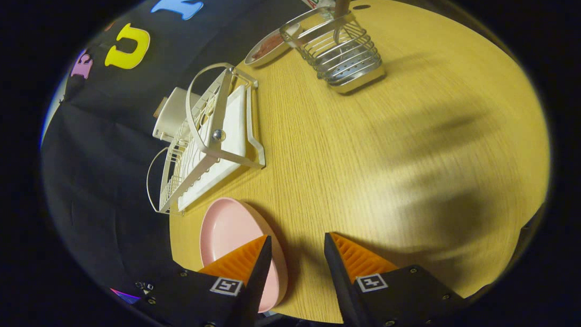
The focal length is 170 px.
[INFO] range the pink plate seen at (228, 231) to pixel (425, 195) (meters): 0.25
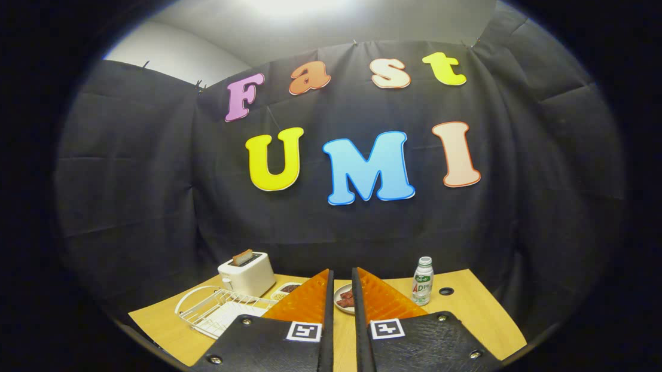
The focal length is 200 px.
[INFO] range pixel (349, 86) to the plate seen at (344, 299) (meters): 0.97
